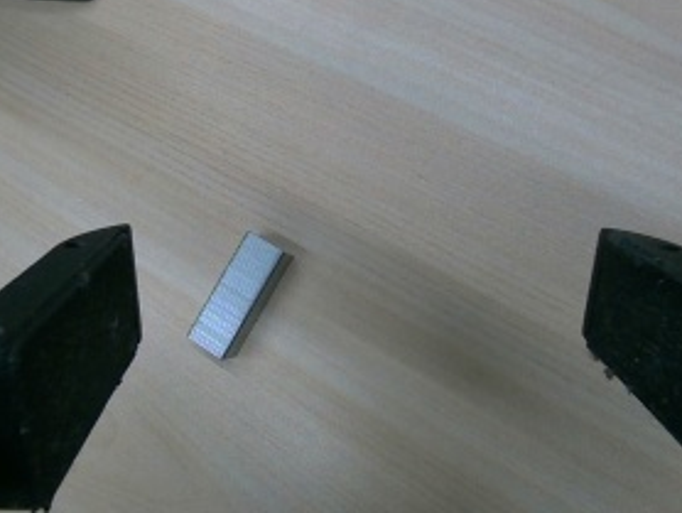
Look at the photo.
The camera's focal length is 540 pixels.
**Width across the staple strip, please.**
About 1.4 centimeters.

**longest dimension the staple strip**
About 3.4 centimeters.

